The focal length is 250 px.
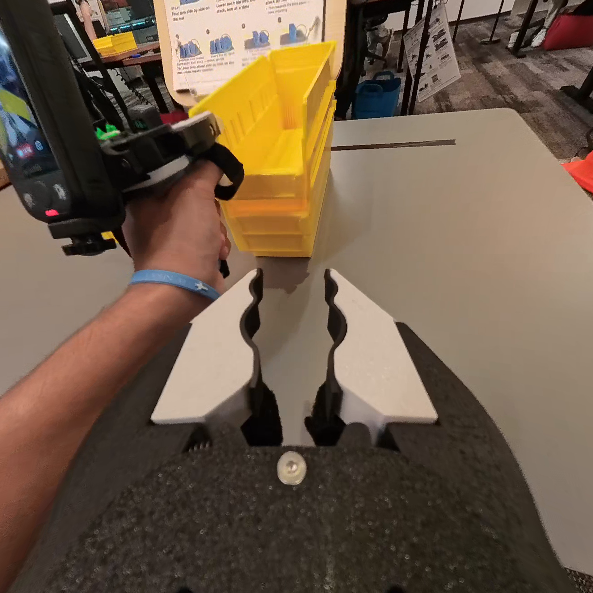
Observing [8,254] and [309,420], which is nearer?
[309,420]

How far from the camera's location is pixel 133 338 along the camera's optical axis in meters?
0.14

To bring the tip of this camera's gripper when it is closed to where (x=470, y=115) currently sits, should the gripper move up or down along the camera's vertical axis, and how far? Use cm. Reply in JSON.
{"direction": "up", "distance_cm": 38.6}

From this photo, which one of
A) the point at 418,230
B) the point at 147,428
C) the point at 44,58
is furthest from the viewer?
the point at 418,230

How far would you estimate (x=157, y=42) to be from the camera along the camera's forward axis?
2.33m

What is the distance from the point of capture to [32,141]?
11.0cm

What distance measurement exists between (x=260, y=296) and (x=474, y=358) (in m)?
0.21

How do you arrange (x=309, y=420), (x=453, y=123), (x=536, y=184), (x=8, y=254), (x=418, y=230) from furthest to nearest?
(x=453, y=123)
(x=8, y=254)
(x=536, y=184)
(x=418, y=230)
(x=309, y=420)

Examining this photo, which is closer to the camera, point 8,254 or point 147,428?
point 147,428

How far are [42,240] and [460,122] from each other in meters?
0.87

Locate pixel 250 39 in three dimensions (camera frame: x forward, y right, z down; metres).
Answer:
(0.421, -0.078, -0.435)

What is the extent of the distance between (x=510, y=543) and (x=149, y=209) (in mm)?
206

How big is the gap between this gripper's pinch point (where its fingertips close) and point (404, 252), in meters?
0.22

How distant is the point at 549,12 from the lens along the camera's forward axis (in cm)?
282.6

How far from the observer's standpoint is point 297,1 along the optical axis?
1.279ft

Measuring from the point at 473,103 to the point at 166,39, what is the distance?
277.4cm

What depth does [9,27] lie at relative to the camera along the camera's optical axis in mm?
97

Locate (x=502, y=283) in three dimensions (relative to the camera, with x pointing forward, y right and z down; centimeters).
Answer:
(26.6, 22.1, -1.4)

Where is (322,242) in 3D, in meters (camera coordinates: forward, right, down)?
(0.350, 0.037, -0.076)

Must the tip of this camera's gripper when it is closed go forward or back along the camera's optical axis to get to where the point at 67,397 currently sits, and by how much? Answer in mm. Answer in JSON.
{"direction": "back", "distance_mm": 33}

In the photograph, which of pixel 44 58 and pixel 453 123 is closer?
pixel 44 58

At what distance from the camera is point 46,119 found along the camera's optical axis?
0.349 feet

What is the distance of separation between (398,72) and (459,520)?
4.29 meters

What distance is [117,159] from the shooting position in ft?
0.43

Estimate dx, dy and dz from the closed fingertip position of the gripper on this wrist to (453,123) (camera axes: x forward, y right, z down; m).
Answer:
(0.383, 0.339, -0.356)

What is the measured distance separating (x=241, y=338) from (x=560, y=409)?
0.826ft

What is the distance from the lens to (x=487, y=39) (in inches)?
135.83
